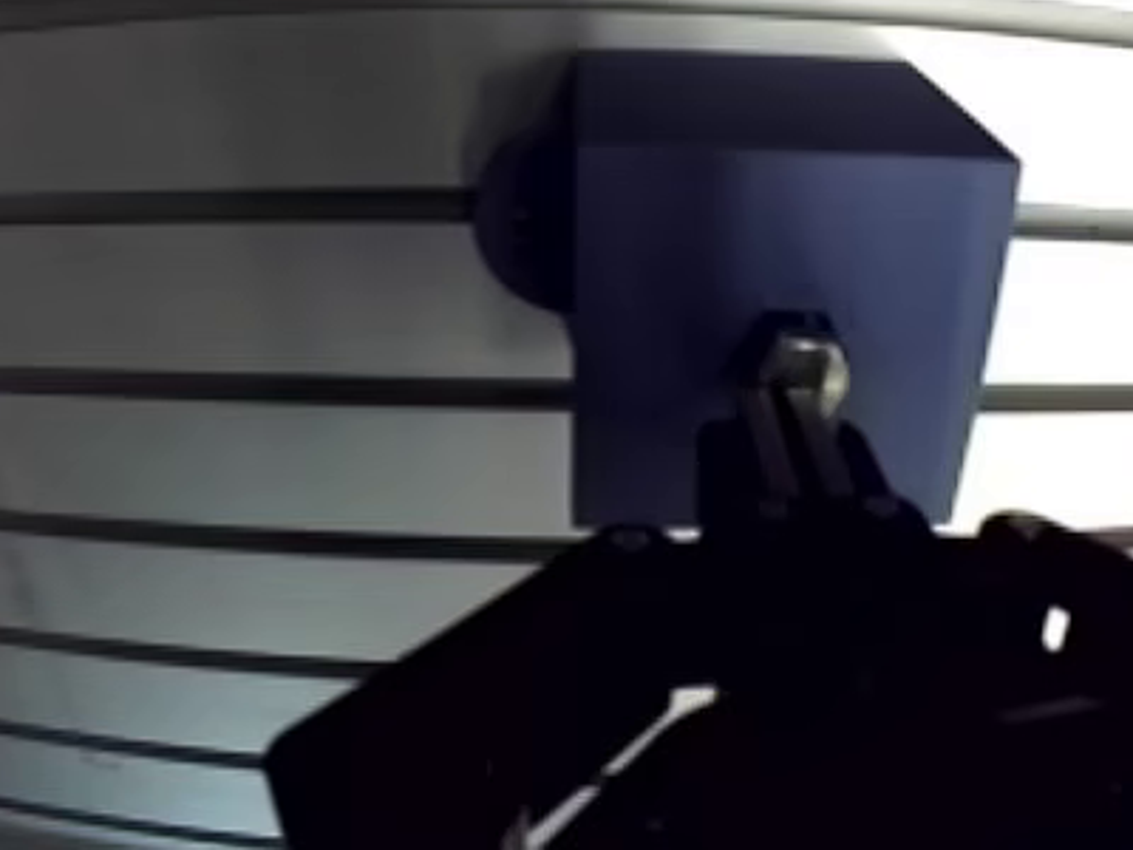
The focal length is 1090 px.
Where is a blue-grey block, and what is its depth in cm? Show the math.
Location: (797, 185)
Endpoints: (575, 289), (997, 285)
Size in pixels = sqrt((997 - 575)**2 + (289 - 285)**2) = 422 px
True size ~ 7.3 cm
Depth = focal length * true size / size in pixels = 1090 * 7.3 / 422 = 18.9 cm
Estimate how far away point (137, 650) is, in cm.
32.0
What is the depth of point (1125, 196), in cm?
24.4
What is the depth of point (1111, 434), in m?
0.277
